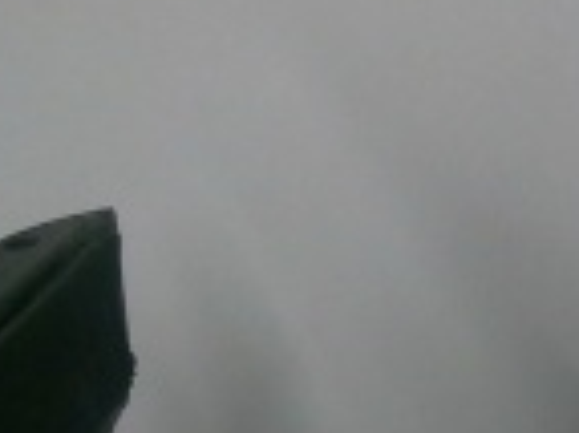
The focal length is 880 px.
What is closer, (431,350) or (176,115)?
(431,350)

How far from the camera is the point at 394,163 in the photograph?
15.5 cm

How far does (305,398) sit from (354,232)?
0.03 metres

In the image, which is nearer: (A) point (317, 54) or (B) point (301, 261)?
(B) point (301, 261)

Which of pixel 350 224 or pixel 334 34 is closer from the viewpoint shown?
pixel 350 224

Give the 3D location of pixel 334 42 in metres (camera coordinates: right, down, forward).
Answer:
(0.009, -0.034, 0.171)

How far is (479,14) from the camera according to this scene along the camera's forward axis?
0.561 feet

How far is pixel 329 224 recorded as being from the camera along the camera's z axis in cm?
15.1

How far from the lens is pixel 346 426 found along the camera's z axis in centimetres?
13.3

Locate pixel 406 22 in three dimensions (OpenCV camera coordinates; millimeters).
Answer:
(24, -38, 172)

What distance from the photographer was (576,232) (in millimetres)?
144

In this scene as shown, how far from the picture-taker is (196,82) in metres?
0.17

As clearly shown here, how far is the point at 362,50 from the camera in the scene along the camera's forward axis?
169 millimetres

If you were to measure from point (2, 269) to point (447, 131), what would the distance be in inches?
3.74

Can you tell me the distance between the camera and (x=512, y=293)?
140mm

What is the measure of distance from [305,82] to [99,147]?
0.129 ft

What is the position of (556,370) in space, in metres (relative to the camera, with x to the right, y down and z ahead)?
(0.042, 0.024, 0.133)

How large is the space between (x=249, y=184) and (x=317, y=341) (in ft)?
0.11

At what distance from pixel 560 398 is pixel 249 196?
63 millimetres

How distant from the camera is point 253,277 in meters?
0.15

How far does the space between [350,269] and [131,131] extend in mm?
49
